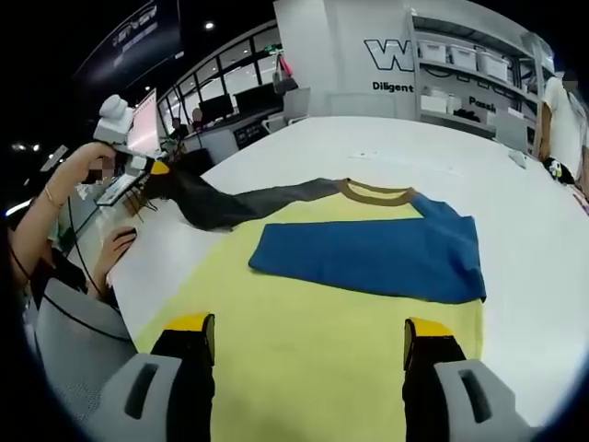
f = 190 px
Of the yellow shirt seen at (313, 359) and the dark grey sleeve seen at (248, 203), the one with the larger depth is the dark grey sleeve.
The brown collar seen at (377, 193) and the yellow shirt seen at (313, 359) are 266 mm apart.
The distance between the camera and the blue sleeve seen at (368, 253) comes out to 222 mm.
Along the camera's viewing axis, the brown collar seen at (377, 193) is 308 mm out.
Comparing the white table seen at (368, 147) and the spot at (456, 188), the smaller distance from the camera belongs to the spot at (456, 188).
Between the spot at (291, 134) and the spot at (193, 204), the one that comes first in depth is the spot at (193, 204).
In camera coordinates, the spot at (327, 389) has a depth of 121 mm.
The Euclidean distance from the spot at (291, 134) to the dark grey sleeve seen at (248, 203) measures 518 mm.
